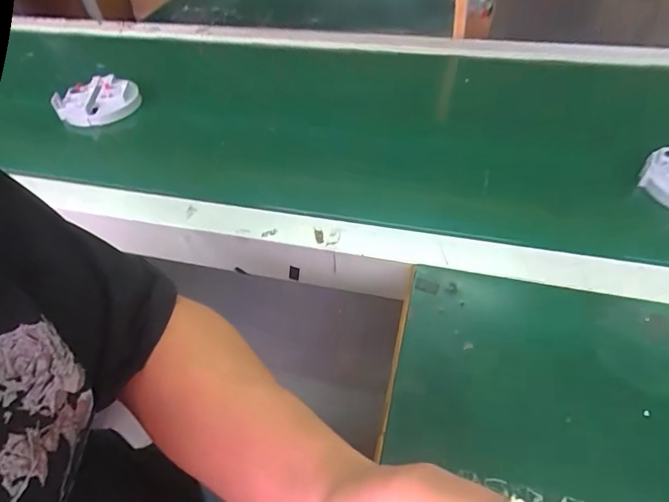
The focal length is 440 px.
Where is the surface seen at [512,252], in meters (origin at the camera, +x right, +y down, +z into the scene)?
(0.156, 0.001, 0.383)

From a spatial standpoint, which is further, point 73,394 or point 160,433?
point 160,433

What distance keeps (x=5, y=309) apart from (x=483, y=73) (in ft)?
2.443

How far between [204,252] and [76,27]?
0.716 metres

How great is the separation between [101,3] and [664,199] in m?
1.814

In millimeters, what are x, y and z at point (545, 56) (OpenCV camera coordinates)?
(341, -315, 708)

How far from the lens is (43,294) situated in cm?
27.3

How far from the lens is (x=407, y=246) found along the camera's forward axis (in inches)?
15.76

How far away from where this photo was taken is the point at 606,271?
366 mm

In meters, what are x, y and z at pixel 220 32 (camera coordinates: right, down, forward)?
(-0.206, -0.395, 0.791)

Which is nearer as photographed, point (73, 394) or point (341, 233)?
point (73, 394)

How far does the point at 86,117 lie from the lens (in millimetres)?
578

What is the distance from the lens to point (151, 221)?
442 mm

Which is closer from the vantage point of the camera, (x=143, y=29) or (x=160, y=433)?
(x=160, y=433)

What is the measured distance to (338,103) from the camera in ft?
2.703

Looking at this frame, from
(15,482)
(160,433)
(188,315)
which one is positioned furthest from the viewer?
(188,315)

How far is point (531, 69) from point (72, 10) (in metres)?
1.346

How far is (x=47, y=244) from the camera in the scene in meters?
0.265

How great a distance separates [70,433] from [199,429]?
0.065 meters

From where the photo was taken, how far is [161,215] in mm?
445

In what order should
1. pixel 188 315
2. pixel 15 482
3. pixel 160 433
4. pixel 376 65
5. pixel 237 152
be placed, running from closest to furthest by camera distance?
pixel 15 482 < pixel 160 433 < pixel 188 315 < pixel 376 65 < pixel 237 152

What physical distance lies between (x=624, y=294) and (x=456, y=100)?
63.2cm

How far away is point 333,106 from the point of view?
836 millimetres
